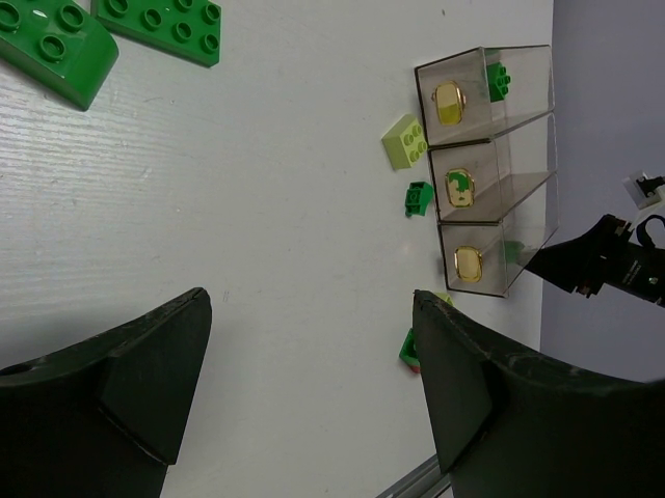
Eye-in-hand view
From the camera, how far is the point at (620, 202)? 69.0 centimeters
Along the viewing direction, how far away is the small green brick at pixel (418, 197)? 38.1 centimeters
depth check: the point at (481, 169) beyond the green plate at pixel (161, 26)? Yes
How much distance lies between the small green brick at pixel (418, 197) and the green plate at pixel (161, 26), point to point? 25.4 centimeters
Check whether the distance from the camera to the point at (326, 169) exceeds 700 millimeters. No
